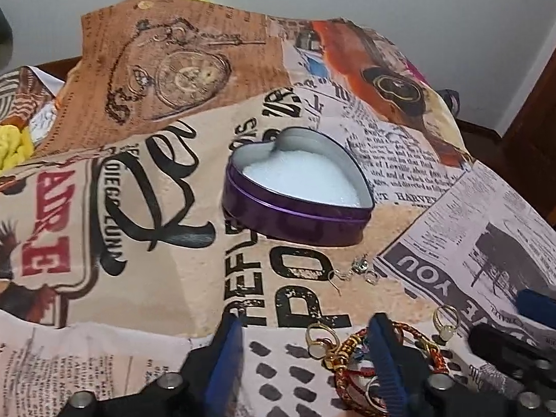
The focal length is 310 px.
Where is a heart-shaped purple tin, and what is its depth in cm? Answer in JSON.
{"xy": [260, 209], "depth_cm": 19.1}
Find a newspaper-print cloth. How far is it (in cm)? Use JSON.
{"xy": [81, 271], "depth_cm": 17.0}
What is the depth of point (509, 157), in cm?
180.9
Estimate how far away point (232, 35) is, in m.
0.47
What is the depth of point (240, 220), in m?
0.20
